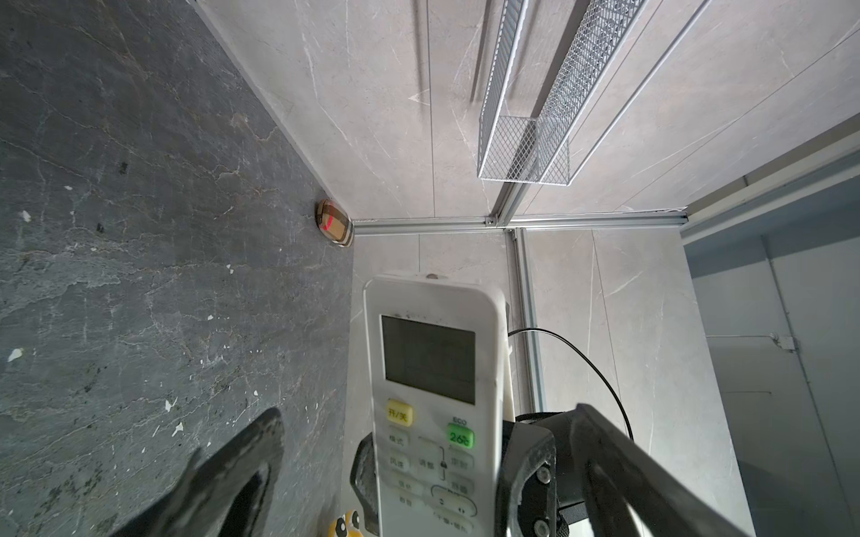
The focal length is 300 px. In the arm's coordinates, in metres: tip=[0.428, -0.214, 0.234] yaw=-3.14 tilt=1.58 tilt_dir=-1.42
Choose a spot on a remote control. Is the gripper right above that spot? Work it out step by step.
Remote control: pixel (433, 372)
Where the gripper would land: left of the picture
Error right in the picture ≈ -0.004 m
Error up in the picture ≈ 0.019 m
Picture right, in the arm's axes = (cos(yaw), sin(yaw)) = (cos(-3.14), sin(-3.14)) = (-1.000, -0.002)
Picture up, in the arm's axes = (-sin(yaw), cos(yaw)) = (0.002, -1.000)
Move = error right · picture right + error up · picture up = -0.004 · (-1.000, -0.002) + 0.019 · (0.002, -1.000) = (0.004, -0.019) m
New position = tip + move = (0.428, -0.214) + (0.004, -0.019) = (0.432, -0.233) m
Length of the move = √(0.004² + (-0.019)²) = 0.019 m
Lined up (within 0.02 m)? 0.019 < 0.02, so yes
